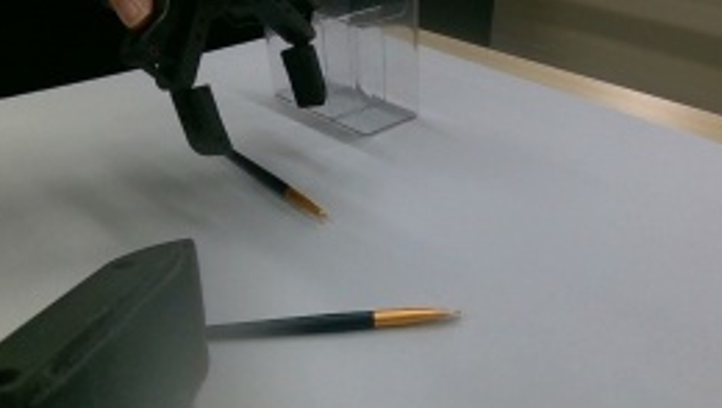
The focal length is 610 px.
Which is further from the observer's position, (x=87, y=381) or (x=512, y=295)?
(x=512, y=295)

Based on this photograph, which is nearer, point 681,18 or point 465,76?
point 465,76

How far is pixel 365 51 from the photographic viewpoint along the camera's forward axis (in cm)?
43.5

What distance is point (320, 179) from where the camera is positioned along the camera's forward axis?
0.41 m

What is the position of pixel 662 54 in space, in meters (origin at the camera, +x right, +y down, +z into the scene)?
(0.798, -0.399, 1.520)

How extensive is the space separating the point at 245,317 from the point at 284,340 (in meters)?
0.03

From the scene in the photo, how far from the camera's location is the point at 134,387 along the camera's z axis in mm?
70

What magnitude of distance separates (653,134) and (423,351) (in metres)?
0.28

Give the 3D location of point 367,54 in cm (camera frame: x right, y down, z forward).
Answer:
(0.6, -10.7, 43.7)

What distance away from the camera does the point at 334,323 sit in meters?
0.28

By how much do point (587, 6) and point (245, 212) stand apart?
1544 millimetres

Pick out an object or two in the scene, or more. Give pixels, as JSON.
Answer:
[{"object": "clear plastic box", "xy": [356, 68]}]

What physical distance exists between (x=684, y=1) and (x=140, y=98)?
1389 millimetres

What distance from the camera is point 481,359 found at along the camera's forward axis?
25.9 cm

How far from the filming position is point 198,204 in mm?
395

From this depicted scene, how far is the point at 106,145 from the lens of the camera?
474 mm

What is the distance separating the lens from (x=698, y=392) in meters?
0.23

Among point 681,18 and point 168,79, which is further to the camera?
point 681,18
